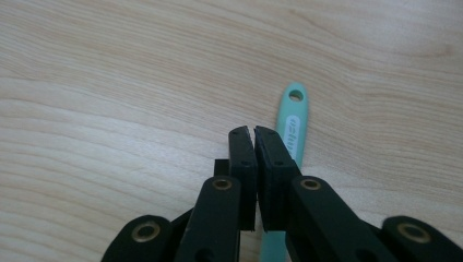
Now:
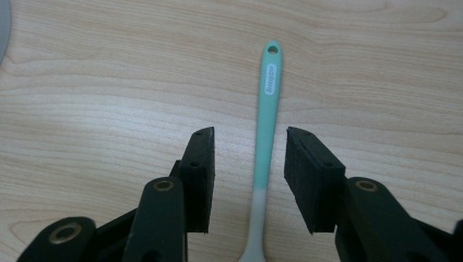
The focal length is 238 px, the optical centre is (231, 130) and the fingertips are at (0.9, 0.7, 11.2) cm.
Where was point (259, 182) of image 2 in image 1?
out of view
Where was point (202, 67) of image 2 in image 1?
[195, 108]
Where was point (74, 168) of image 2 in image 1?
out of view
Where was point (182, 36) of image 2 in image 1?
[173, 64]
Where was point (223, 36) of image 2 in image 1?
[228, 69]
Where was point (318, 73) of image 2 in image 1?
[357, 134]
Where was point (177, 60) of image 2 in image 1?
[161, 95]
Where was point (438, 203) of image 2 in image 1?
out of view
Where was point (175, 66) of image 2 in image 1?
[157, 103]
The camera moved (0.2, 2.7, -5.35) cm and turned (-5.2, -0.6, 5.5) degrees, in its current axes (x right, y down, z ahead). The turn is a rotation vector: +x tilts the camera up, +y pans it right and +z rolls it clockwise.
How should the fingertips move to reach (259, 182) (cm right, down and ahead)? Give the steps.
Match in image 1: out of view, so can't triangulate
Estimated depth ≈ 15.7 cm
Right of the camera = (x - centre x) * depth / focal length = (259 - 231) * 15.7 / 238 = 1.8 cm
Down from the camera = (y - centre y) * depth / focal length = (182 - 130) * 15.7 / 238 = 3.4 cm
Offset = (right, down, depth) - fingertips = (1.8, 3.4, 15.7) - (0.9, 0.7, 11.2) = (0.9, 2.7, 4.5) cm
Would the fingertips close on that exact spot? no
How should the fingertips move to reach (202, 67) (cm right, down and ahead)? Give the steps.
Match in image 1: (195, 108)
Lens distortion: small
Without the rotation = (195, 108) rotated by (5.2, 0.6, -5.5) degrees = (194, 90)
Parallax in y = 90 - 67 = 23 px
Pixels from centre = 90 - 130 = -40 px
Depth = (focal length * move down - pixels from centre * move ahead) / parallax = (238 * 2.7 - (-40) * (-5.35)) / 23 = (642.6 - 214) / 23 = 428.6 / 23 = 18.6 cm
Right of the camera = (x - centre x) * depth / focal length = (202 - 231) * 18.6 / 238 = -2.3 cm
Down from the camera = (y - centre y) * depth / focal length = (67 - 130) * 18.6 / 238 = -4.9 cm
Offset = (right, down, depth) - fingertips = (-2.3, -4.9, 18.6) - (0.9, 0.7, 11.2) = (-3.2, -5.6, 7.4) cm
Would the fingertips close on that exact spot? no
